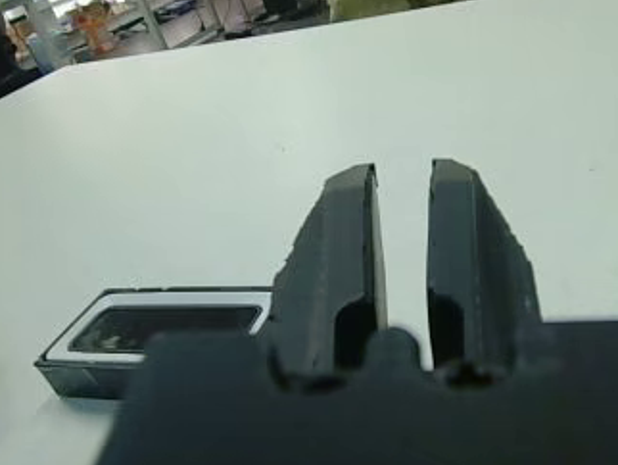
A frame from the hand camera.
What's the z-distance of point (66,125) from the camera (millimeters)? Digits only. 694
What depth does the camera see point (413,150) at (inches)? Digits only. 14.7
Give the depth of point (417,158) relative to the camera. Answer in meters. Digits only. 0.364
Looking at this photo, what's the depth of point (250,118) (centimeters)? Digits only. 53.1
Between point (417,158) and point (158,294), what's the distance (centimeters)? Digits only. 17.8
